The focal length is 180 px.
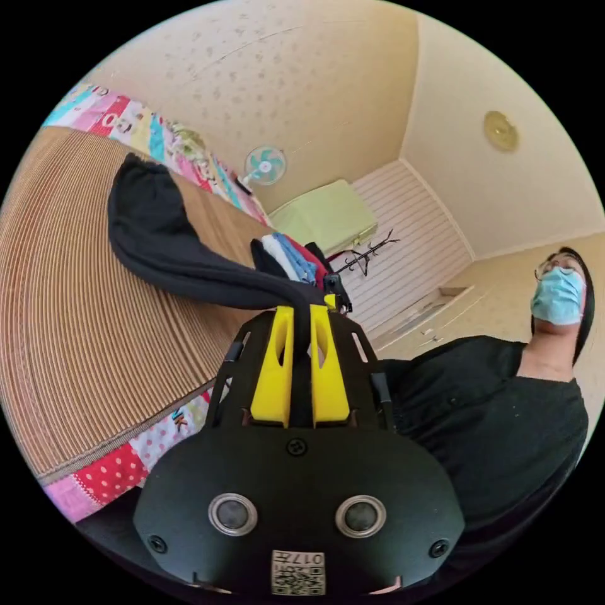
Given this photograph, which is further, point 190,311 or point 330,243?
point 330,243

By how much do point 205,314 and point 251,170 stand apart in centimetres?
144.6

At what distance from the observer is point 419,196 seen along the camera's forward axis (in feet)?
7.384

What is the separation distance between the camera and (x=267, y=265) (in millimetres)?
770

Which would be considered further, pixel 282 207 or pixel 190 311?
pixel 282 207

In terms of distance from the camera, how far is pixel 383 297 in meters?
2.659

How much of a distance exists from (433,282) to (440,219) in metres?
1.102

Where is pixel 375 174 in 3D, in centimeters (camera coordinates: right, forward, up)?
(115.9, 230.3, 219.1)

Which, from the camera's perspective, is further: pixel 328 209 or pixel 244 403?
pixel 328 209

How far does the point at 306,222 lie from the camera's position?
2.132 metres

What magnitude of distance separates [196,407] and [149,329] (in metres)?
0.154

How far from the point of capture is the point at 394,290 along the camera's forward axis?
102.79 inches

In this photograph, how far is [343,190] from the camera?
2.098 metres

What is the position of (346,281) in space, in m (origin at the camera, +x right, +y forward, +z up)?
(0.627, 2.625, 0.410)

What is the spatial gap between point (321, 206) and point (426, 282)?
2.029 metres

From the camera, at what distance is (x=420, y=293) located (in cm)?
254.9

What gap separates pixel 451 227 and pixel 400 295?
1.581m

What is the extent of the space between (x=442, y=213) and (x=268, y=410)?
11.796 ft

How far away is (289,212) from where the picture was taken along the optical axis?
2.137 m

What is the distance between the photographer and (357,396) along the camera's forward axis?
0.067 metres

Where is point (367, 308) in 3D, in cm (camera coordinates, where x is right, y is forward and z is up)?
(100.1, 272.9, 0.3)

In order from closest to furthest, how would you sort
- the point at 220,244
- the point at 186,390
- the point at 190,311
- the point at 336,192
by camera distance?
1. the point at 186,390
2. the point at 190,311
3. the point at 220,244
4. the point at 336,192

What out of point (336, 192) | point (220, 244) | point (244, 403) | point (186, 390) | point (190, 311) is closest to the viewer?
point (244, 403)
